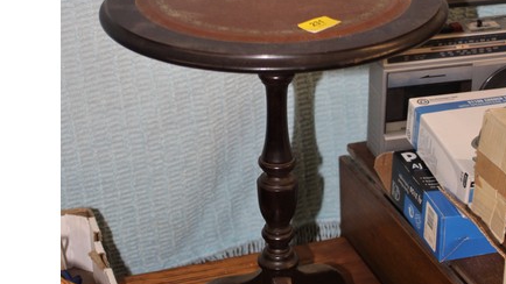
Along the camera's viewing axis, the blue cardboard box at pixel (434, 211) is 1.47 meters out.
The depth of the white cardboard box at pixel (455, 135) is 1.48 meters.
